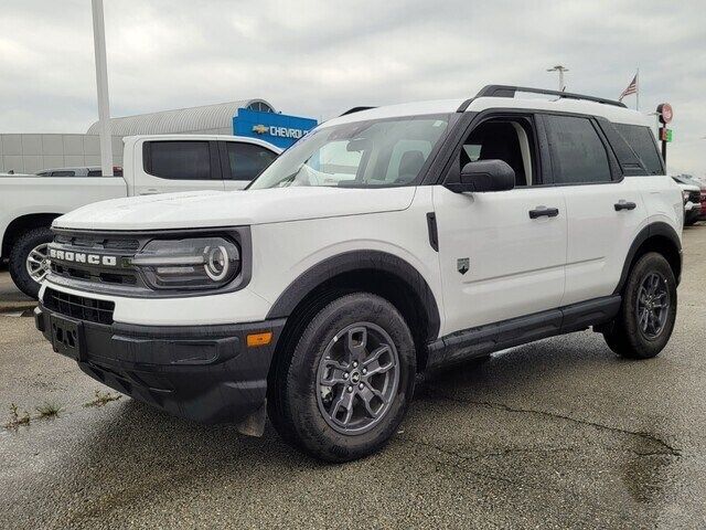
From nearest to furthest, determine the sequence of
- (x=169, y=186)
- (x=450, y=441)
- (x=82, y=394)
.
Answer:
1. (x=450, y=441)
2. (x=82, y=394)
3. (x=169, y=186)

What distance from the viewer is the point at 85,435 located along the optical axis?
363cm

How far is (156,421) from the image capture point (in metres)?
3.83

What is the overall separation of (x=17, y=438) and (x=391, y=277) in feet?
7.17

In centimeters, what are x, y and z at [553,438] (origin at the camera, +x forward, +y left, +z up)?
(350, -105, -91)

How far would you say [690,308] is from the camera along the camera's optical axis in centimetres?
712

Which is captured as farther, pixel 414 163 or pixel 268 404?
pixel 414 163

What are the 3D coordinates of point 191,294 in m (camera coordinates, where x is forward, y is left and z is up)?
(2.76, 0.67, -0.12)

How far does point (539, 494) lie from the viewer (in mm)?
2871

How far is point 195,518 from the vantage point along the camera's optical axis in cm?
270

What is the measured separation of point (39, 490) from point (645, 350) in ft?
13.6

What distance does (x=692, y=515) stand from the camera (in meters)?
2.69

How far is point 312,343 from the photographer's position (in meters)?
2.98

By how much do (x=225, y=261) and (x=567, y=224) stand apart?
2.35m

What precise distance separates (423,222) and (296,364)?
100 centimetres

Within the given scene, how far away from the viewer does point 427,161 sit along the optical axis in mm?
3645

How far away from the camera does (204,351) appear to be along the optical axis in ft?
8.95

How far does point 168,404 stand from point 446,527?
4.17 feet

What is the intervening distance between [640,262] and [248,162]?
5.36 metres

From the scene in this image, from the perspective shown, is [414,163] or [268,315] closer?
[268,315]

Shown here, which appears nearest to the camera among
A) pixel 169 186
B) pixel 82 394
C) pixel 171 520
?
pixel 171 520

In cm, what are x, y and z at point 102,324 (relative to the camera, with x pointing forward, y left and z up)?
(290, 109, -26)

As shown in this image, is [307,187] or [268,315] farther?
[307,187]
